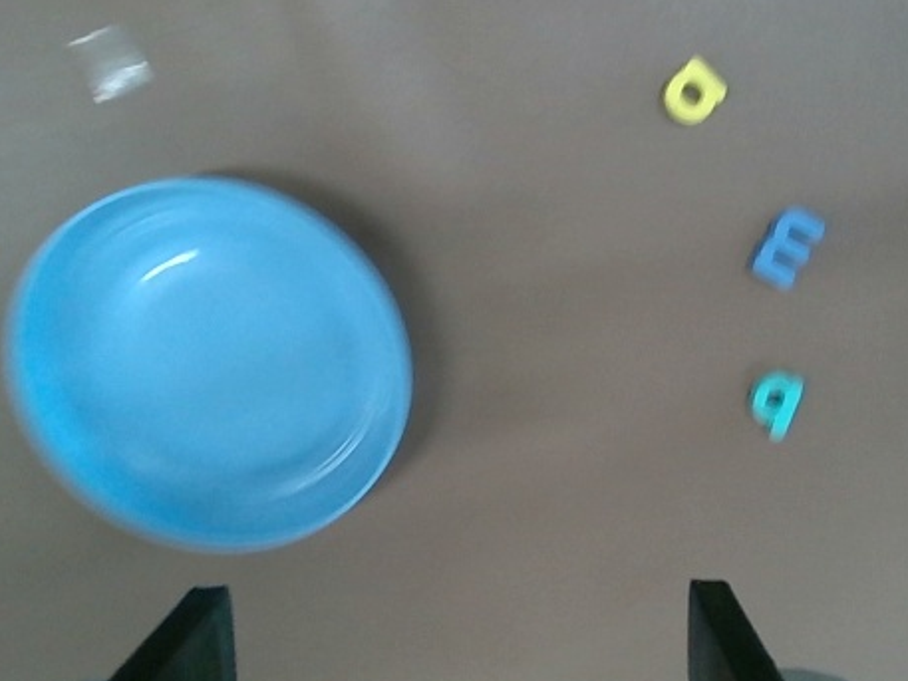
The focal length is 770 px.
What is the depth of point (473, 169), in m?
0.38
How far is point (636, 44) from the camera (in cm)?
36.7
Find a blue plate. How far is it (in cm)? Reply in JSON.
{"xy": [209, 348], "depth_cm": 40.2}
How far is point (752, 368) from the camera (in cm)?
41.6
